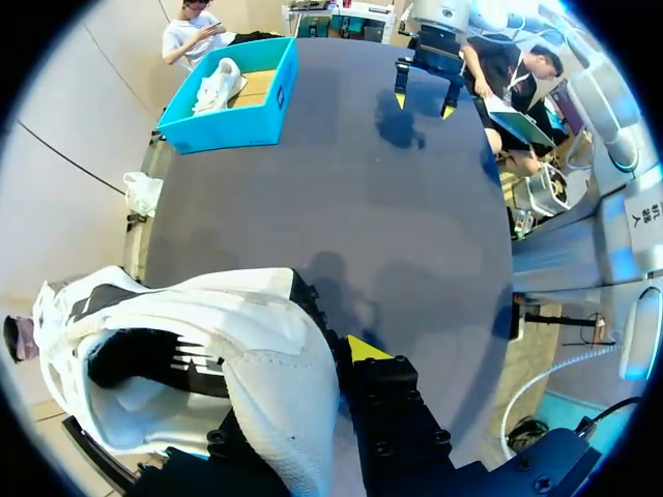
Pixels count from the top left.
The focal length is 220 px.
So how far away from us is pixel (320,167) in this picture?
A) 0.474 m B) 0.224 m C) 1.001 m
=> A
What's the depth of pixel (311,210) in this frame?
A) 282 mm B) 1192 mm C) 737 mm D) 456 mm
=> D
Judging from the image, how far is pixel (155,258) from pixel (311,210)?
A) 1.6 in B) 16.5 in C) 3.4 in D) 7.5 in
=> B
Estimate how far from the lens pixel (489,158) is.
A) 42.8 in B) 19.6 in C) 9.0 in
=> B
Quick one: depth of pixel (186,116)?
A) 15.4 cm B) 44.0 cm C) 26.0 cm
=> B
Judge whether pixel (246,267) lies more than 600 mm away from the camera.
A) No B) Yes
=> A
